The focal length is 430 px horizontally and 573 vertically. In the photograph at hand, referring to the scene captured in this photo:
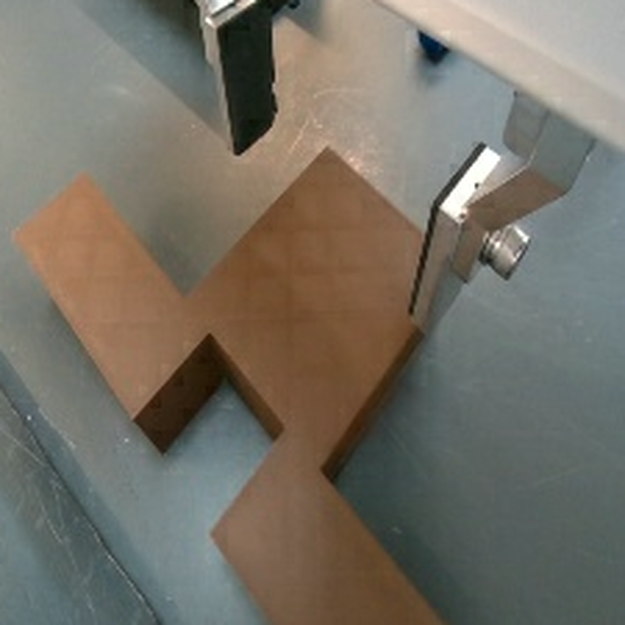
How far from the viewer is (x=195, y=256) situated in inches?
7.21

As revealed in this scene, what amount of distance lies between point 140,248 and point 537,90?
126mm

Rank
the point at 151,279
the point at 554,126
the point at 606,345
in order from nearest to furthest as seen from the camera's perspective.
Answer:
the point at 554,126 < the point at 151,279 < the point at 606,345

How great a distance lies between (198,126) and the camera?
210 mm

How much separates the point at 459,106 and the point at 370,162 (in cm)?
5.4

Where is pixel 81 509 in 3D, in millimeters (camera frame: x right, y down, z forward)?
(-79, 51, 148)

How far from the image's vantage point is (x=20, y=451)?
0.467 feet

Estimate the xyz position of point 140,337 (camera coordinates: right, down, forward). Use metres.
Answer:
(-0.054, 0.006, 0.137)

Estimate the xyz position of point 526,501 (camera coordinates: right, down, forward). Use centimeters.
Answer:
(7.3, 4.9, 14.9)

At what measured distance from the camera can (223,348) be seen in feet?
0.45

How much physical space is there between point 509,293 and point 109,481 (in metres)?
0.16

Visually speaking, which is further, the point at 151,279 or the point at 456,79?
the point at 456,79

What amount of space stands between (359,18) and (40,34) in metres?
0.18

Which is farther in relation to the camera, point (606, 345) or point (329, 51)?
point (329, 51)

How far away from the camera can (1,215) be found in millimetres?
191

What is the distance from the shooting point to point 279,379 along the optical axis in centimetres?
13.2

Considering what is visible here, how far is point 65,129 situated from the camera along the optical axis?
209 millimetres

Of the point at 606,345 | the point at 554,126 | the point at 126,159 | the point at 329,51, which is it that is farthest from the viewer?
the point at 329,51

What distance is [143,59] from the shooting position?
227 mm

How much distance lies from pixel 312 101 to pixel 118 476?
0.15m

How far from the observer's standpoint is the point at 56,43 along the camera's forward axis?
231 mm

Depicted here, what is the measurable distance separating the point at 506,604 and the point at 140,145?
0.673ft

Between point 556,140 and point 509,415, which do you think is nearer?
point 556,140
